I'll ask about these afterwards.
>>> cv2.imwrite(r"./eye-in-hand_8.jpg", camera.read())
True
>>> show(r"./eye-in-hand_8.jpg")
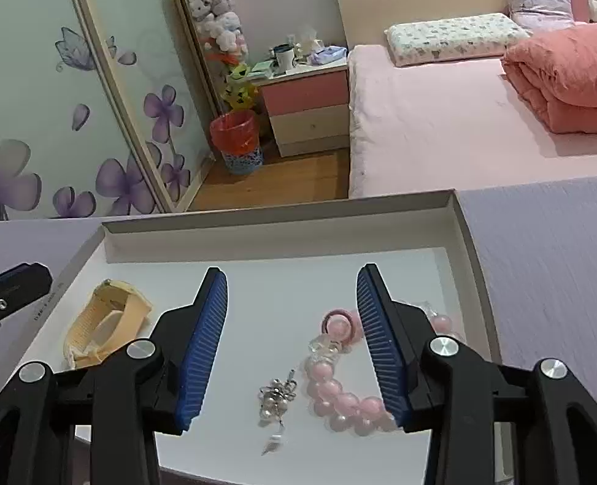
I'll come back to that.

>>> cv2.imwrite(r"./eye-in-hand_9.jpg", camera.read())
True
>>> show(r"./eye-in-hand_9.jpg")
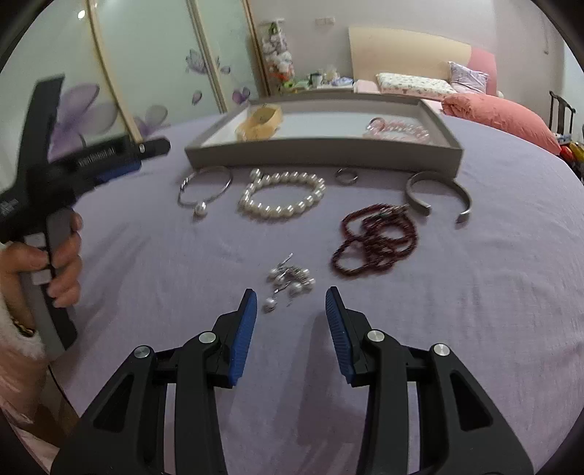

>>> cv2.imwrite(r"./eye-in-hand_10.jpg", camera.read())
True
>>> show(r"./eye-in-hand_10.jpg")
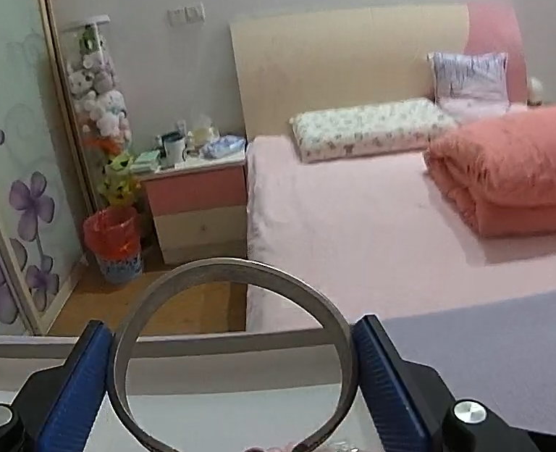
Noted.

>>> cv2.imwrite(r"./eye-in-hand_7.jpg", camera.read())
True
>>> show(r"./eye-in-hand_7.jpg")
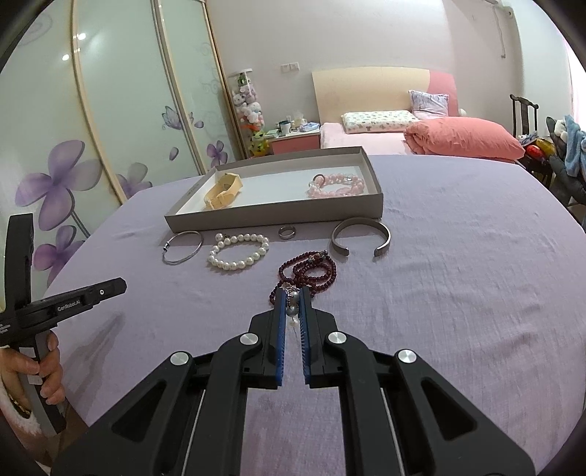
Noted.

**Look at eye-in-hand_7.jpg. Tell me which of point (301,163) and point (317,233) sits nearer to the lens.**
Point (317,233) is nearer the lens.

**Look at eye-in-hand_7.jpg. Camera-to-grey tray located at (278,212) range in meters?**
It's about 0.28 m away.

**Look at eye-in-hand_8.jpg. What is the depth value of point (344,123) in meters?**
Depth: 1.82 m.

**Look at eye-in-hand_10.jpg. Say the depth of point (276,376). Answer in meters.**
Point (276,376) sits about 0.31 m away.

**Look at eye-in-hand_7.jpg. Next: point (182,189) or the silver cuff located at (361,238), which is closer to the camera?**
Going with the silver cuff located at (361,238).

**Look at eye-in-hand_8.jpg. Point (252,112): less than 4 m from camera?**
yep

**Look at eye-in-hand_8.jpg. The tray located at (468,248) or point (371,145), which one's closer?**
The tray located at (468,248), I think.

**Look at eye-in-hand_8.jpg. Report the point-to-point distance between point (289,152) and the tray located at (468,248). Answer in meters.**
Around 1.83 m, point to point.

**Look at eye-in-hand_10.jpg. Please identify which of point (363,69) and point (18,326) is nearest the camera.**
Point (18,326) is in front.

